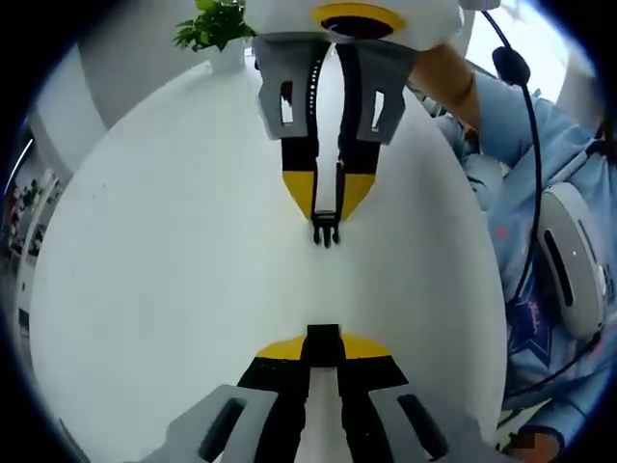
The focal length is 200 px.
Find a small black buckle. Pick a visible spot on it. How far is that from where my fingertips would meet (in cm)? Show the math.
Where the fingertips would meet: at (313, 322), depth ~ 12.4 cm
Small black buckle: at (326, 221), depth ~ 15.0 cm
Ahead = object depth - fingertip depth = 15.0 - 12.4 = 2.6 cm
Right of the fingertips ~ 0.9 cm
Down from the fingertips ~ -6.7 cm
Distance = sqrt(ahead**2 + right**2 + down**2) = sqrt(2.6**2 + 0.9**2 + (-6.7)**2) = 7.2 cm
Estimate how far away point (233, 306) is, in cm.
12.8
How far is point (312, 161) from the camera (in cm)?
11.4
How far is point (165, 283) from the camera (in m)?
0.133
